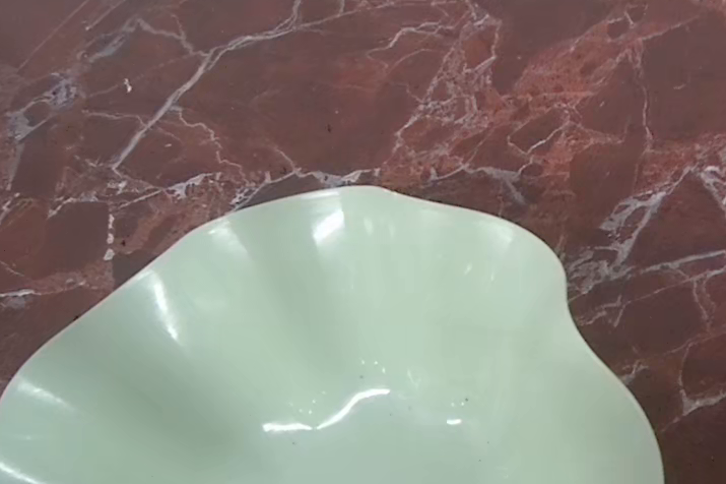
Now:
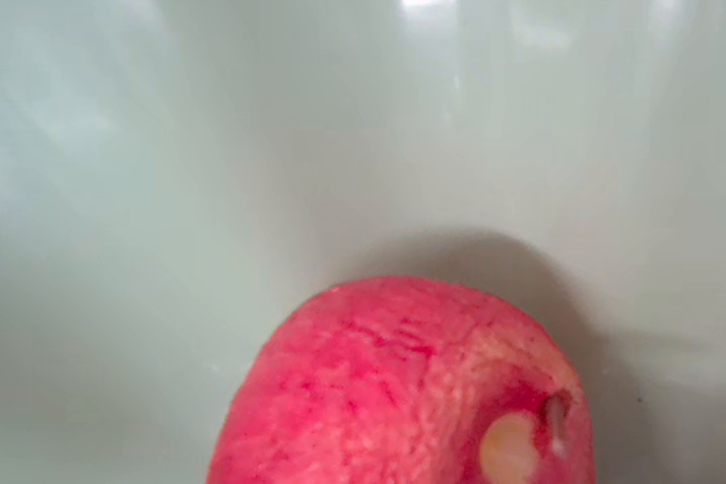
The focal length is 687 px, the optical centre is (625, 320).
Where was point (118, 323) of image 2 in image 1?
[222, 387]
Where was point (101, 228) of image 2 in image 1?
[215, 342]
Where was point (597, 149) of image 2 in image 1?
[410, 277]
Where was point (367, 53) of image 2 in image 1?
[316, 253]
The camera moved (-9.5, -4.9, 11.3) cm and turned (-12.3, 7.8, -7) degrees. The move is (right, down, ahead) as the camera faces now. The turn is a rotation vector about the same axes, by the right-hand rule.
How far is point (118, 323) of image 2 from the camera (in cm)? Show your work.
In image 1: (222, 387)
Lens distortion: small
Without the rotation = (222, 387) rotated by (12.3, -7.8, 7) degrees = (83, 177)
Shift in y = 177 − 323 = -146 px
Pixels from centre = 177 − 320 = -143 px
Depth = (focal length × move down − pixels from centre × move ahead) / shift = (687 × (-4.9) − (-143) × 11.3) / (-146) = (-3366.3 − (-1615.9)) / (-146) = -1750.4 / (-146) = 12.0 cm
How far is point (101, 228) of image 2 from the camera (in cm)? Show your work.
In image 1: (215, 342)
Lens distortion: small
Without the rotation = (215, 342) rotated by (12.3, -7.8, 7) degrees = (73, 124)
Shift in y = 124 − 228 = -104 px
Pixels from centre = 124 − 320 = -196 px
Depth = (focal length × move down − pixels from centre × move ahead) / shift = (687 × (-4.9) − (-196) × 11.3) / (-104) = (-3366.3 − (-2214.8)) / (-104) = -1151.5 / (-104) = 11.1 cm
